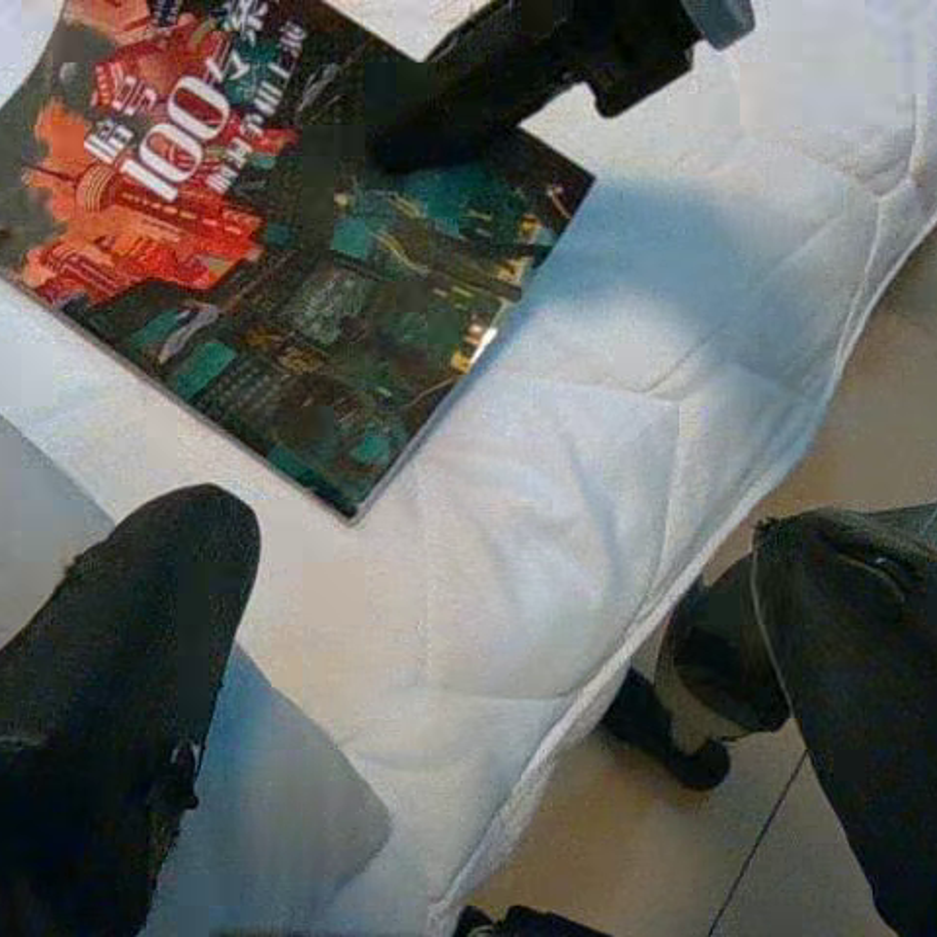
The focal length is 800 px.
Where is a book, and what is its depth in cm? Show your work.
Pixel: (178, 186)
Edge pixels: (46, 49), (481, 356)
Span in the image = √((481 − 46)² + (356 − 49)²) = 532 px
Physical span ≈ 19.4 cm
Depth = focal length × physical span / span in the image = 800 × 19.4 / 532 = 29.2 cm
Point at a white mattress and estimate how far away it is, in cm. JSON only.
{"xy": [455, 635], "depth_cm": 26.0}
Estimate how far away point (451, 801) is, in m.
0.254
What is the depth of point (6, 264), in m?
0.278
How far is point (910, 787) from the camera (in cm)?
7.2
